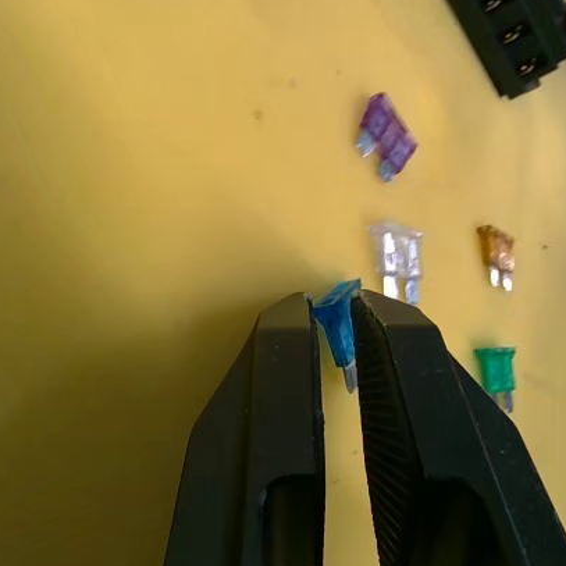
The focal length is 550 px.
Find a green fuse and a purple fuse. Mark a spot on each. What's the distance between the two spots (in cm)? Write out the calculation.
Green fuse: at (495, 360), depth ~ 15.6 cm
Purple fuse: at (384, 136), depth ~ 14.3 cm
Difference across the image ~ 6.9 cm
Depth difference = 15.6 - 14.3 = 1.3 cm
Total distance = sqrt(difference across the image**2 + depth difference**2) = sqrt(6.9**2 + 1.3**2) = 7.0 cm
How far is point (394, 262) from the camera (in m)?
0.134
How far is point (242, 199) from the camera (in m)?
0.104
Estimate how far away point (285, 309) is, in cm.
8.9
